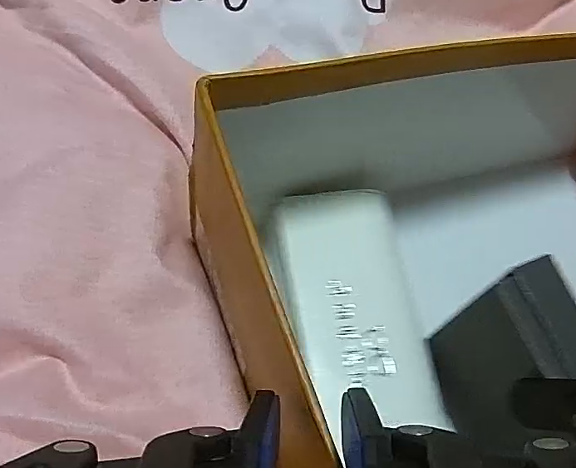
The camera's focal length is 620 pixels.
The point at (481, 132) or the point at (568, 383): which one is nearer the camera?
point at (568, 383)
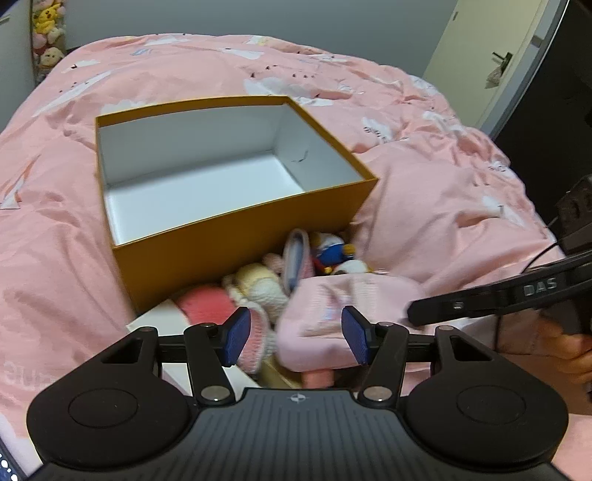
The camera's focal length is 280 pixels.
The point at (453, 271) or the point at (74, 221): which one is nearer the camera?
point at (74, 221)
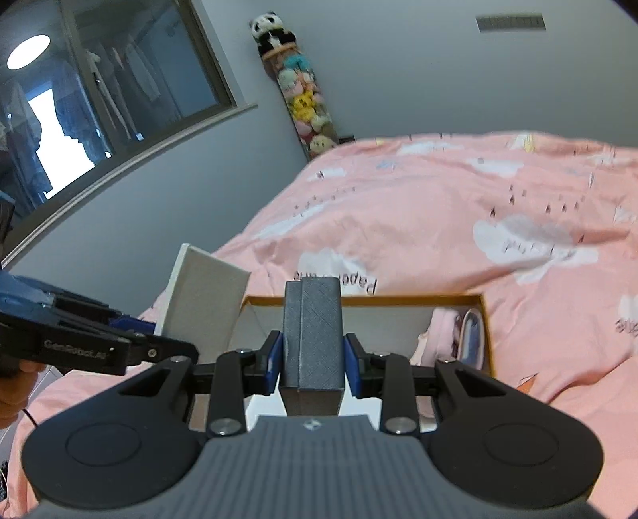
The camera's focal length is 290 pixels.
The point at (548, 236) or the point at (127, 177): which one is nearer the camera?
point at (548, 236)
